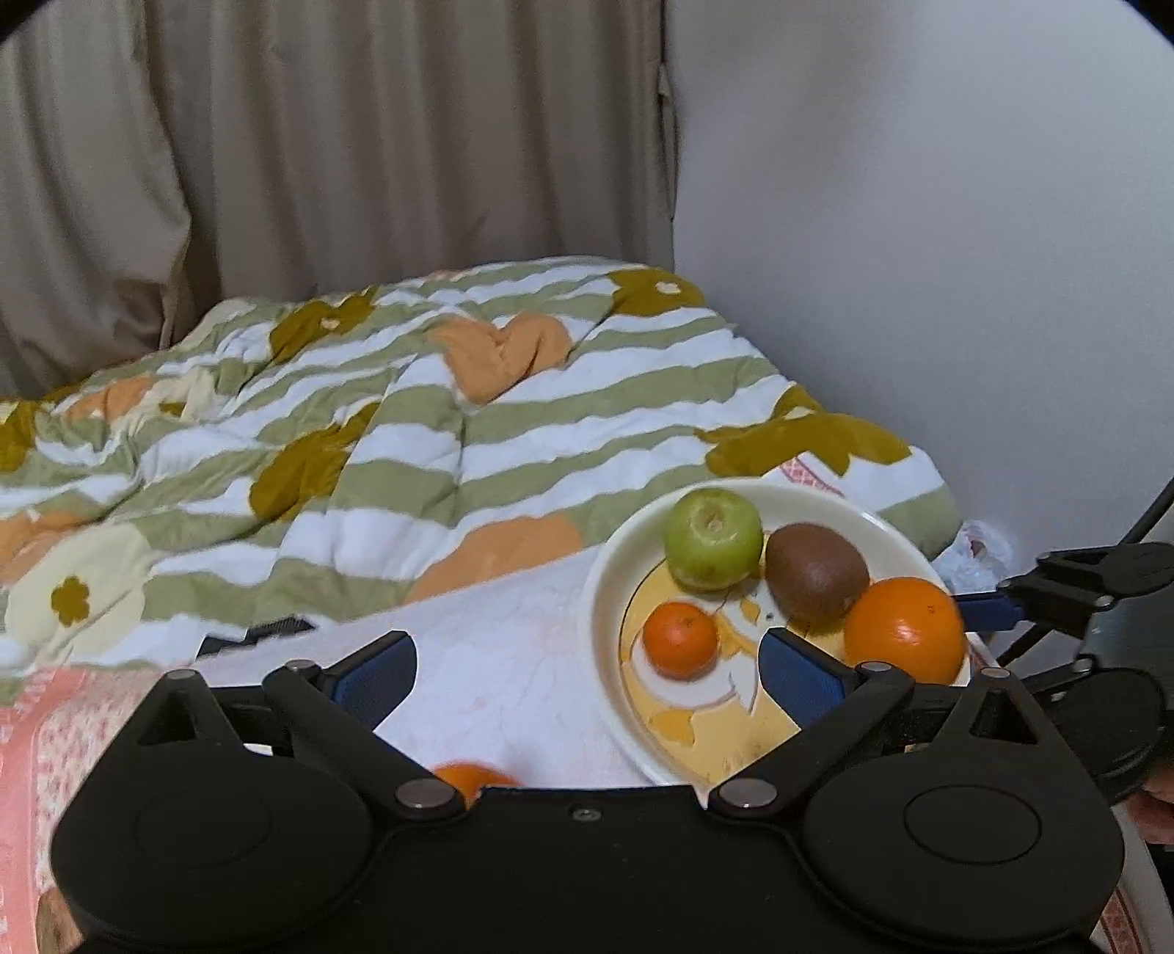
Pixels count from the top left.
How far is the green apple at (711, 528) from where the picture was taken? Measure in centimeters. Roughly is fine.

27 cm

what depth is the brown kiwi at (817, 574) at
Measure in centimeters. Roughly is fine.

25 cm

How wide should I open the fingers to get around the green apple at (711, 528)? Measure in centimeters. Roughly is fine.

5 cm

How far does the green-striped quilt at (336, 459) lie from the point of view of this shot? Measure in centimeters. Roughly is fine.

61 cm

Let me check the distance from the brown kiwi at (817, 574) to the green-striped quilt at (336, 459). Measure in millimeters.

557 mm

